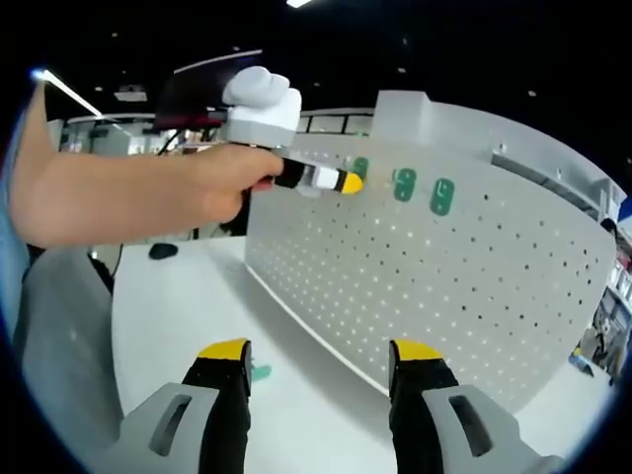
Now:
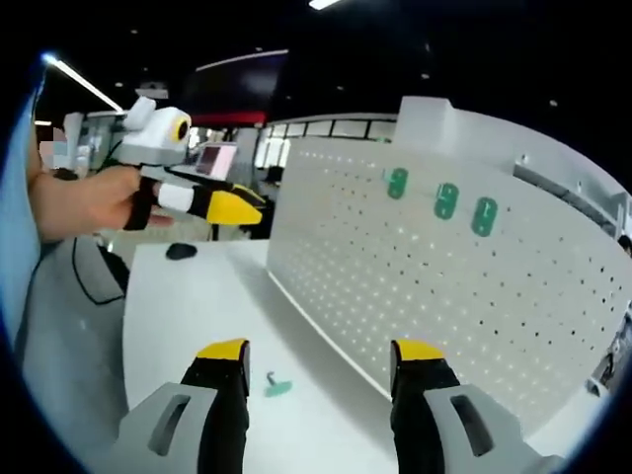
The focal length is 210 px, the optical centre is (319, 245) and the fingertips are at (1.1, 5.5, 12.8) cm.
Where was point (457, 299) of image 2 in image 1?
[438, 286]
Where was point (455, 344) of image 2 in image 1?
[439, 330]
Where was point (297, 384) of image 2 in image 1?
[275, 368]
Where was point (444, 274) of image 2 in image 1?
[424, 261]
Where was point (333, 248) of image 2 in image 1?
[312, 241]
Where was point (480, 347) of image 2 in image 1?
[464, 332]
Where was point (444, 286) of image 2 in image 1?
[425, 274]
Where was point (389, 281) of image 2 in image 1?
[369, 272]
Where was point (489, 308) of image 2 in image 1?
[470, 293]
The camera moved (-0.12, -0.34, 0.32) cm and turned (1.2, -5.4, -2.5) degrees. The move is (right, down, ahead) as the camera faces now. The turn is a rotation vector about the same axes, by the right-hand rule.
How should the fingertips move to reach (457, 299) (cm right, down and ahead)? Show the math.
In image 1: (438, 286)
Lens distortion: too large to triangulate
Estimated depth ~ 20.5 cm
Right of the camera ~ 16.5 cm
Down from the camera ~ 6.5 cm
From the fingertips = (right, down, depth) - fingertips = (16.5, 6.5, 20.5) - (1.1, 5.5, 12.8) = (15.4, 1.0, 7.7) cm
Would closing now pinch that exact spot? no
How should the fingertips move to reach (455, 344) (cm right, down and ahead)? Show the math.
In image 1: (439, 330)
Lens distortion: too large to triangulate
Estimated depth ~ 20.1 cm
Right of the camera ~ 17.1 cm
Down from the camera ~ 12.5 cm
From the fingertips = (right, down, depth) - fingertips = (17.1, 12.5, 20.1) - (1.1, 5.5, 12.8) = (16.0, 7.0, 7.3) cm
Would closing now pinch that exact spot? no
